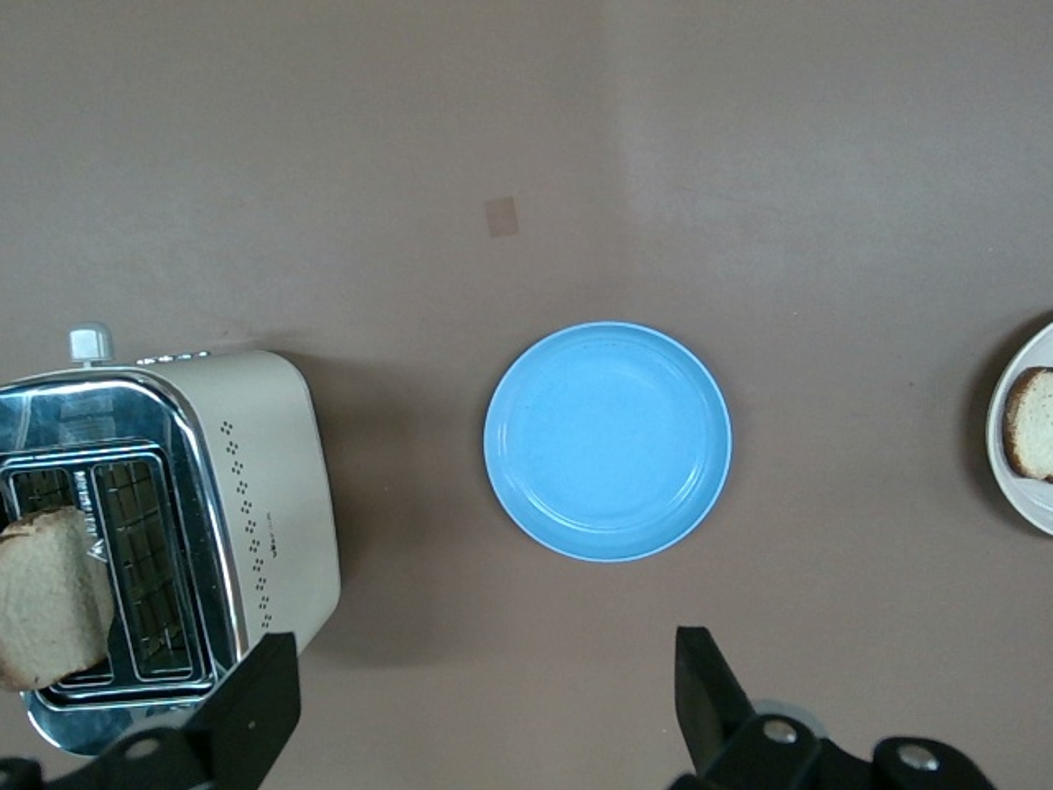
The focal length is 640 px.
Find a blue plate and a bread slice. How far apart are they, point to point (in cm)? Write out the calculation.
Blue plate: at (607, 443), depth ~ 53.0 cm
Bread slice: at (51, 594), depth ~ 37.8 cm
Offset across the image ~ 35.9 cm
Depth offset = 53.0 - 37.8 = 15.2 cm
Straight-line distance = sqrt(offset across the image**2 + depth offset**2) = sqrt(35.9**2 + 15.2**2) = 39.0 cm
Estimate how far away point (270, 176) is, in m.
0.52
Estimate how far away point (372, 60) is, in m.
0.50
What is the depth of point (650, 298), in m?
0.52
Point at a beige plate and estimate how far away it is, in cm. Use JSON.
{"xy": [999, 468], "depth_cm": 50.1}
